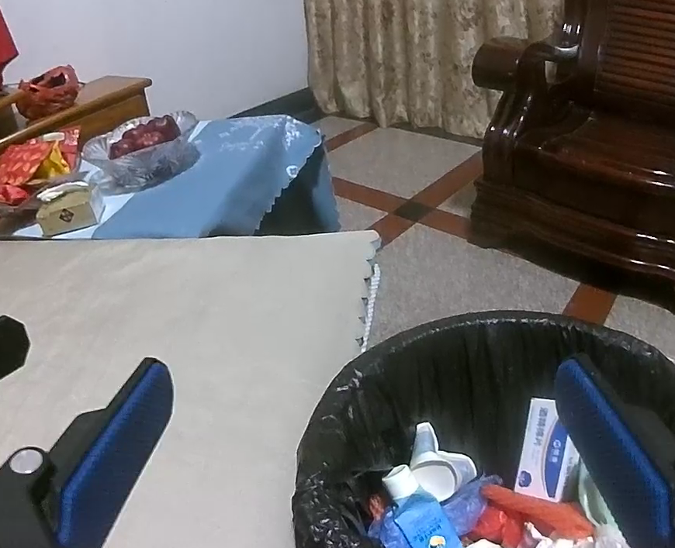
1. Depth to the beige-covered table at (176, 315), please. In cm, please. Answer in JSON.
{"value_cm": 56.5}
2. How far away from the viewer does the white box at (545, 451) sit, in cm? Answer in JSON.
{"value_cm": 42.4}
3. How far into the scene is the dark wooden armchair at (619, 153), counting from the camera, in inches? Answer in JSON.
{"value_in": 44.7}
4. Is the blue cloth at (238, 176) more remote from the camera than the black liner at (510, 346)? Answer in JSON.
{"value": true}
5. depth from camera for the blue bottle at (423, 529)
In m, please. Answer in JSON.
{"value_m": 0.396}
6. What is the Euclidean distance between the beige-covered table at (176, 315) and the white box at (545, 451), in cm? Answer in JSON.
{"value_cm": 44.5}
